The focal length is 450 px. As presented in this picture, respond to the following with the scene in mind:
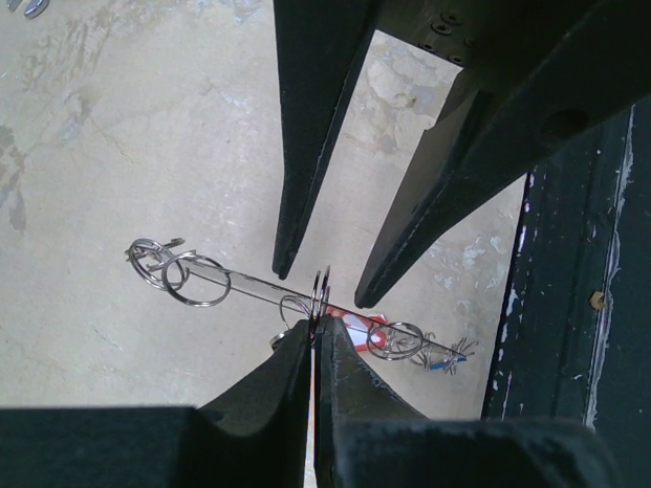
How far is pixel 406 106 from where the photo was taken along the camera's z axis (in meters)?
0.342

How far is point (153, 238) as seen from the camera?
1.122 ft

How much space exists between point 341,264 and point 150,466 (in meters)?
0.292

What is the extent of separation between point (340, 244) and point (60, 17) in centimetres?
31.2

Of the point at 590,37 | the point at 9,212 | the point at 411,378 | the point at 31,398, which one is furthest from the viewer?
the point at 9,212

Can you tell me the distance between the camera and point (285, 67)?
86 mm

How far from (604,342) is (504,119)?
27.0 centimetres

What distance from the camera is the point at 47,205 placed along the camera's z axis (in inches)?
14.04

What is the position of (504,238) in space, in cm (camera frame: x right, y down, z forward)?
(12.8, -0.4, 31.4)

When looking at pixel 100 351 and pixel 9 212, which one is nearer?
pixel 100 351

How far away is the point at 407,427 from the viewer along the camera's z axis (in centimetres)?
3.4

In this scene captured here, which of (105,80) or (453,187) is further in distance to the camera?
(105,80)

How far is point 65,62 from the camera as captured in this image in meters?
0.382

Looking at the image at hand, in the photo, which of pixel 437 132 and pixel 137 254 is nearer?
pixel 437 132

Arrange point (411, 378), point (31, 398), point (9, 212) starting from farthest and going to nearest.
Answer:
1. point (9, 212)
2. point (31, 398)
3. point (411, 378)

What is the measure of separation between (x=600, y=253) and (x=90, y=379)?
1.207 feet

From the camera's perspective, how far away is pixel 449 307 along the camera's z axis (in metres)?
0.309

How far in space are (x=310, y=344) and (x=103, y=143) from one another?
12.17 inches

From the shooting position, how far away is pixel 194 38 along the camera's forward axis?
1.227 feet

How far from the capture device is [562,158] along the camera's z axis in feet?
1.045

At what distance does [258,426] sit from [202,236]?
0.283 meters

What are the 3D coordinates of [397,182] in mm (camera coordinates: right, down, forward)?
(53, -45, 331)

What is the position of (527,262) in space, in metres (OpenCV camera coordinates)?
(0.141, 0.013, 0.307)
